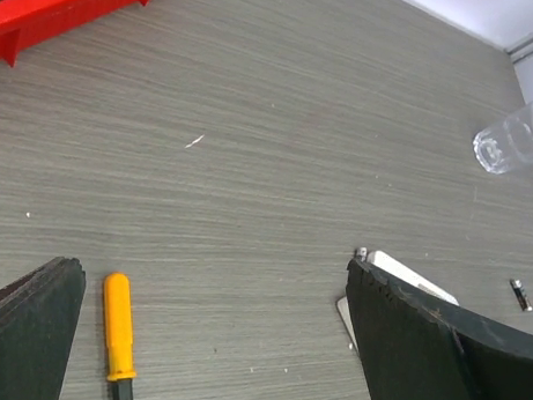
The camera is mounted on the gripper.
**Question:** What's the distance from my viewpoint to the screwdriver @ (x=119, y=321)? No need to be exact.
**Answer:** 31 centimetres

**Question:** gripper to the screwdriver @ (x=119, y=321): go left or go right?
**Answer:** left

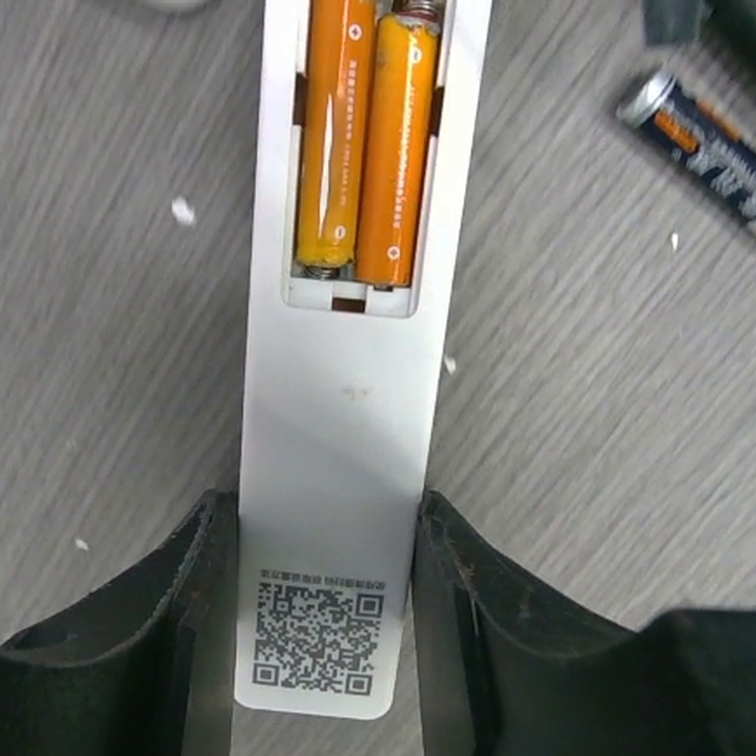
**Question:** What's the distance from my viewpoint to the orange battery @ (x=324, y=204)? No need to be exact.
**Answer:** 11 centimetres

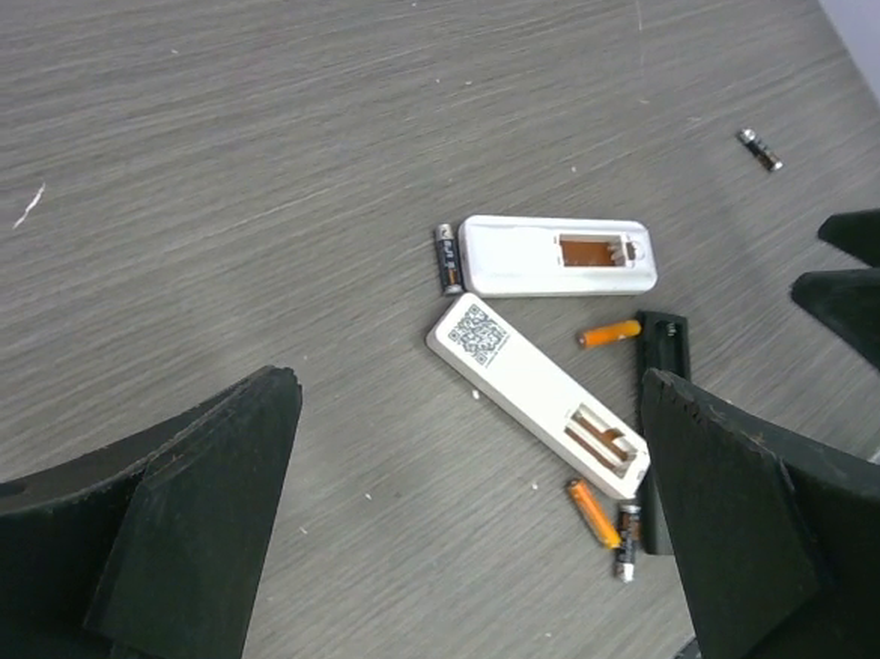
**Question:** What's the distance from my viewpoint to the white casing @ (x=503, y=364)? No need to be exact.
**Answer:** 32 centimetres

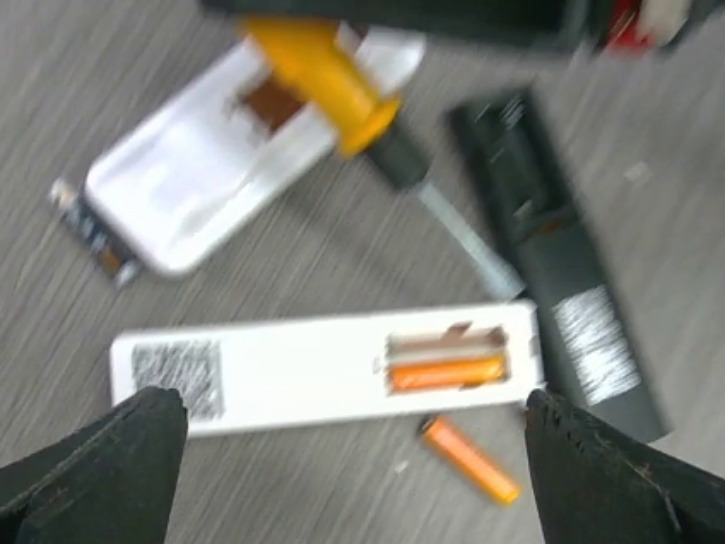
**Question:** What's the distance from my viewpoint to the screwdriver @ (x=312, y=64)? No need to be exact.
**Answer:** 15 centimetres

